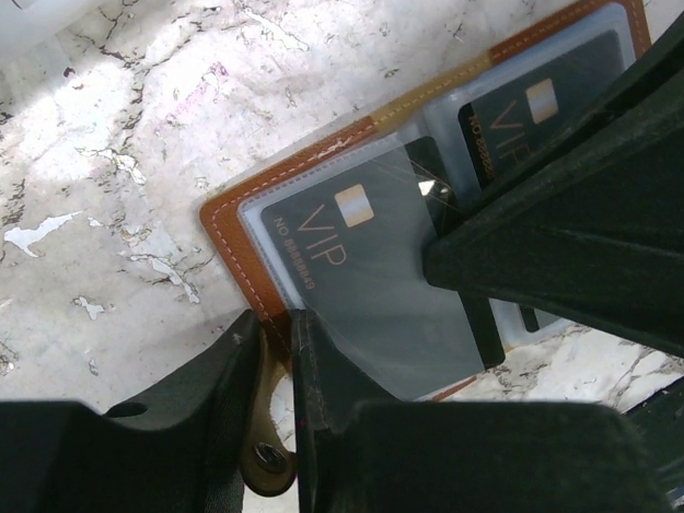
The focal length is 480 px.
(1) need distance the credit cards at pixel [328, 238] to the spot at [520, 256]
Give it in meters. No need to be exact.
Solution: 0.05
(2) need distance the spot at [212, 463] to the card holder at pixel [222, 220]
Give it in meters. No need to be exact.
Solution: 0.09
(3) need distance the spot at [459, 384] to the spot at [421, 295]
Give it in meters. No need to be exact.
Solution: 0.05
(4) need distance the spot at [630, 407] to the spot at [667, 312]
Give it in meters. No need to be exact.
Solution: 0.13
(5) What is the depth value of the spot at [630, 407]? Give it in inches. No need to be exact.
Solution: 9
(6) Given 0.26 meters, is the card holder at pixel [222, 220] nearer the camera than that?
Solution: Yes.
